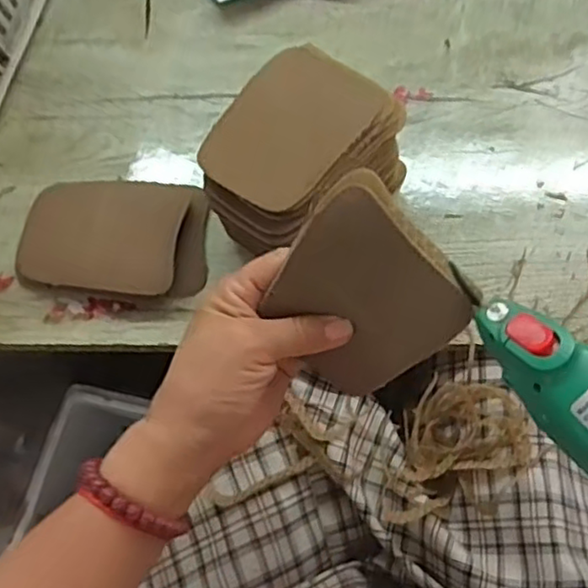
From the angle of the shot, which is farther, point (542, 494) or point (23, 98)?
point (23, 98)

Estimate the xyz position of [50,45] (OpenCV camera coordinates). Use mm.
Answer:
(-196, -205, 620)

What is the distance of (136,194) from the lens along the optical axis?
52.0 cm

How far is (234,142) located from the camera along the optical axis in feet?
1.493

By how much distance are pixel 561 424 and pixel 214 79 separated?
44.3 cm

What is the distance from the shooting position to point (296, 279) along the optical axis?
0.344 m

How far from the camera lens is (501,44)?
1.825 ft

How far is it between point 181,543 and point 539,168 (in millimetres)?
393

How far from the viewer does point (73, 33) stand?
0.620 metres

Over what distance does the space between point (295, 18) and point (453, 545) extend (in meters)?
0.455

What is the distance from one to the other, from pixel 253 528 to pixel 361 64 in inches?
15.14

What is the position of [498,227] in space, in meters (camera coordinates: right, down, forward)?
(0.159, -0.051, 0.486)

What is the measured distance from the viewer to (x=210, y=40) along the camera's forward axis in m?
0.597

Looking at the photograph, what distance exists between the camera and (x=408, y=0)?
0.586 meters

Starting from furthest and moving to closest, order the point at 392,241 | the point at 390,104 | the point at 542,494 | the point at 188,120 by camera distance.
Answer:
the point at 188,120, the point at 390,104, the point at 542,494, the point at 392,241

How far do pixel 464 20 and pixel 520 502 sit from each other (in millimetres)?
411

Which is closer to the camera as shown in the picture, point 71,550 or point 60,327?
point 71,550

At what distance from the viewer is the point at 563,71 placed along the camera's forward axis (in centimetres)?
53.6

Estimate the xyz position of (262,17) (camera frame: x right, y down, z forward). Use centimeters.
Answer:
(-2.1, -23.4, 59.7)

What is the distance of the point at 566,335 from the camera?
25.1 cm

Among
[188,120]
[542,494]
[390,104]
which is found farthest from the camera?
[188,120]

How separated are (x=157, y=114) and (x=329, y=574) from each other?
39.1 centimetres

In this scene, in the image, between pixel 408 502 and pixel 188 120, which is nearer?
pixel 408 502
